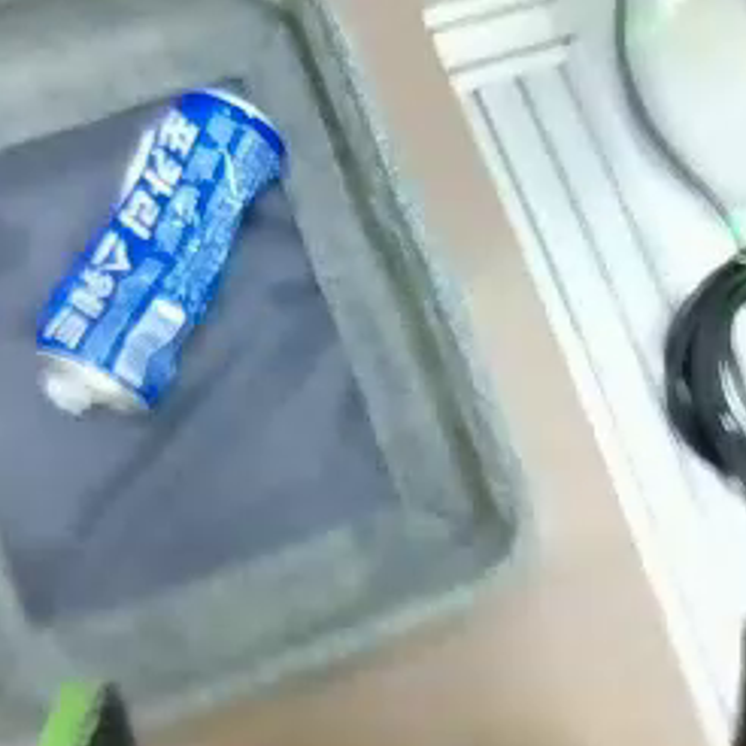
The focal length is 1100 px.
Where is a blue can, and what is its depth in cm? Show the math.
Location: (159, 247)
Endpoints: (73, 412), (239, 98)
Size in pixels = sqrt((239 - 73)**2 + (412 - 98)**2) = 355 px
Actual size ~ 14.0 cm
Distance = focal length * actual size / size in pixels = 1100 * 14.0 / 355 = 43.4 cm
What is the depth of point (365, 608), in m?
0.42
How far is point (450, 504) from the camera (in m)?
0.45
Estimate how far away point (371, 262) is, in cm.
46.3
